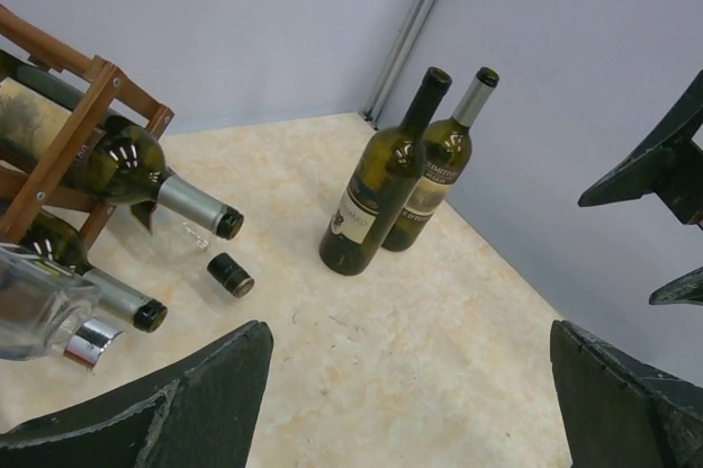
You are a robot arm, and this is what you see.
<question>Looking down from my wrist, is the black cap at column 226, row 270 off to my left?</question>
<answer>Yes</answer>
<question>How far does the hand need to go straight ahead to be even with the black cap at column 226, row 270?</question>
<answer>262 mm</answer>
